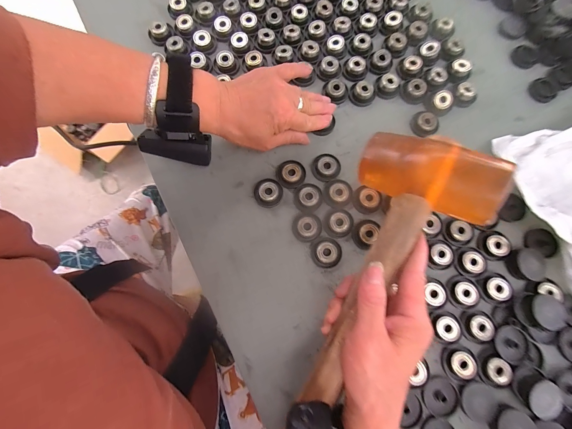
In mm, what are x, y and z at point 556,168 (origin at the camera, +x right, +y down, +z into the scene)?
(288, -49, 280)

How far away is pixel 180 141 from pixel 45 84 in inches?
4.32

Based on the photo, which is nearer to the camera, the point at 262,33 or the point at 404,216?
the point at 404,216

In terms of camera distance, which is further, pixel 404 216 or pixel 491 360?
pixel 491 360

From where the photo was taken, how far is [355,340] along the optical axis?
0.185m

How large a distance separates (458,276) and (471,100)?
0.718ft

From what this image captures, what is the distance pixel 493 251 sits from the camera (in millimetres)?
283

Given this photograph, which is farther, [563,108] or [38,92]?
[563,108]

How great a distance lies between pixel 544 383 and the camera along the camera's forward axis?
0.782 ft

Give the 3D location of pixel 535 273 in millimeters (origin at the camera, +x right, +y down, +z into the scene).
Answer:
(257, 61, 270)

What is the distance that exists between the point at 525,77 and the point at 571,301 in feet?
0.918

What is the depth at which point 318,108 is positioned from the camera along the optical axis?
0.297m

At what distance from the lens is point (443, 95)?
1.038ft

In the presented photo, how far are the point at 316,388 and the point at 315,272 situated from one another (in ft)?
0.341

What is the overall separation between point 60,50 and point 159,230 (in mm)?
380

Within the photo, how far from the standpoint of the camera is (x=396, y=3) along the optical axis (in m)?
0.358

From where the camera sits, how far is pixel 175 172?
1.002ft

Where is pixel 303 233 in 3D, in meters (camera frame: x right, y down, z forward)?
(0.019, 0.020, 0.282)

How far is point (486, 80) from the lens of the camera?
342 mm

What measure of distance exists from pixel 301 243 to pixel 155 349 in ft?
0.586

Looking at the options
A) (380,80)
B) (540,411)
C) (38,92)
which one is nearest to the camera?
(38,92)

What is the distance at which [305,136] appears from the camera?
301mm

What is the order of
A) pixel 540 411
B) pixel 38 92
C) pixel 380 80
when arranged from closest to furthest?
pixel 38 92, pixel 540 411, pixel 380 80
